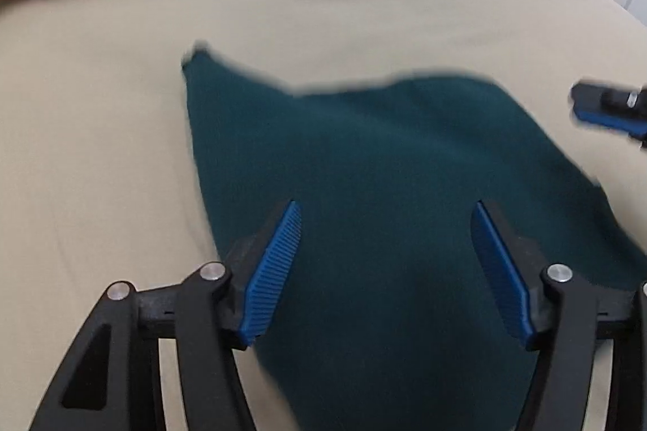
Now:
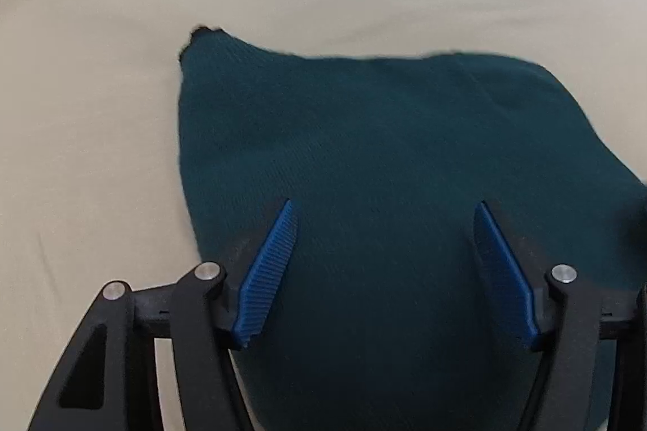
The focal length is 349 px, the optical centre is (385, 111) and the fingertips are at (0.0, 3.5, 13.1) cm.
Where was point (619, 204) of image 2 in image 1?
[575, 204]
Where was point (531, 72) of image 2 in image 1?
[487, 86]
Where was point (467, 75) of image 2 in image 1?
[429, 91]
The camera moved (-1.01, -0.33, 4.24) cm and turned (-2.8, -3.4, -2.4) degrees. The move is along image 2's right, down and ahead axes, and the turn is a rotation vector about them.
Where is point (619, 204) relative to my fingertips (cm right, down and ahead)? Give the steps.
Match in image 1: (575, 204)
Lens distortion: too large to triangulate
Depth ≈ 16.2 cm
Right of the camera ≈ 13.4 cm
Down from the camera ≈ 5.4 cm
Offset = (right, down, depth) − fingertips = (13.4, 5.4, 16.2) − (0.0, 3.5, 13.1) = (13.4, 1.9, 3.1) cm
Is that point where the fingertips would close? no
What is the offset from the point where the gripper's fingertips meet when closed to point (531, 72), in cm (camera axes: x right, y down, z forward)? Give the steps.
Match in image 1: (487, 86)
Lens distortion: too large to triangulate
Depth ≈ 22.6 cm
Right of the camera ≈ 10.2 cm
Down from the camera ≈ -2.7 cm
Offset = (right, down, depth) − fingertips = (10.2, -2.7, 22.6) − (0.0, 3.5, 13.1) = (10.2, -6.2, 9.5) cm
Is that point where the fingertips would close? no
